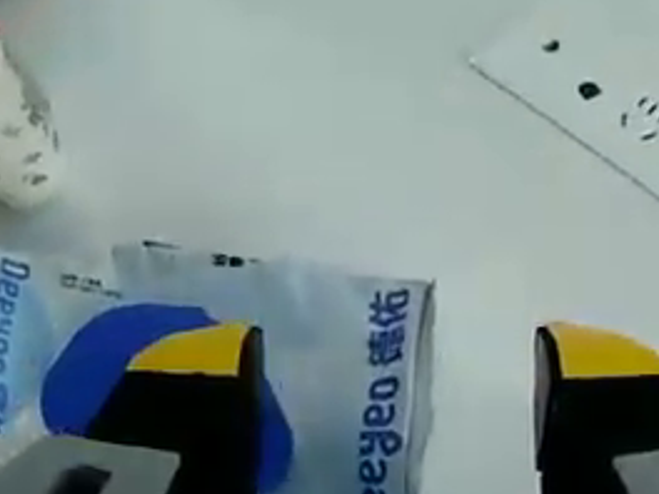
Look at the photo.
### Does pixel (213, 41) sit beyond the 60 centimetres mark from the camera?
nope

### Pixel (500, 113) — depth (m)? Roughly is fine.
around 0.22 metres

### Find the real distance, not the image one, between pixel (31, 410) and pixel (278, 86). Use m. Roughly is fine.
around 0.21 metres

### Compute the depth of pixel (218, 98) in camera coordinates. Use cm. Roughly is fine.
around 27 centimetres

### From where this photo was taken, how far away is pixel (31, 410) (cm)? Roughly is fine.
around 21 centimetres

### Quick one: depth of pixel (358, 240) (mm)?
around 213 millimetres

